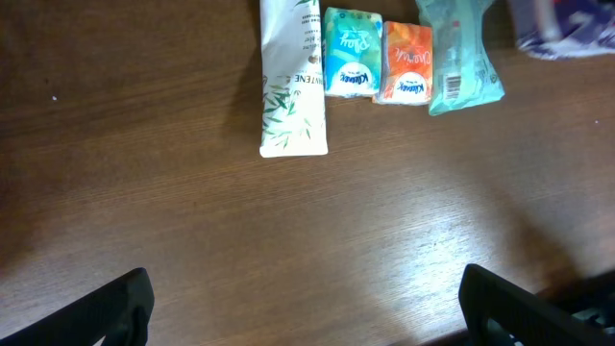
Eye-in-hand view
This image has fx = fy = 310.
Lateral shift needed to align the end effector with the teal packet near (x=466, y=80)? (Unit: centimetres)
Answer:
15.6 centimetres right
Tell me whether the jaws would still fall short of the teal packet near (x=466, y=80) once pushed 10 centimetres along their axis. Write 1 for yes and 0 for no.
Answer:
1
